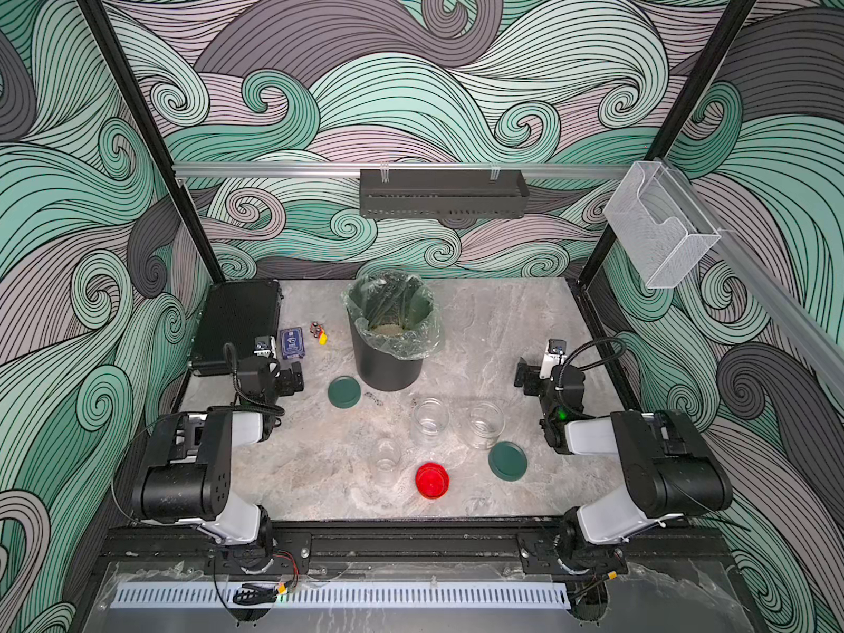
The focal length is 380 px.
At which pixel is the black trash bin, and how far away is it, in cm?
(379, 368), 96.0 cm
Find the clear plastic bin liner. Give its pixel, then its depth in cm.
(396, 314), 100.9 cm
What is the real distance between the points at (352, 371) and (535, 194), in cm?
69.1
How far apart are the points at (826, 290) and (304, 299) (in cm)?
111.1
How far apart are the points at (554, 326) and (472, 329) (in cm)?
24.3
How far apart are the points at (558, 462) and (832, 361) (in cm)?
48.5
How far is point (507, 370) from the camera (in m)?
1.026
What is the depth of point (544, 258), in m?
1.220
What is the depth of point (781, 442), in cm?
66.4
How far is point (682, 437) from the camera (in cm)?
49.1
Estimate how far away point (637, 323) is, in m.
1.032
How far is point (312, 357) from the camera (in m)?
1.055
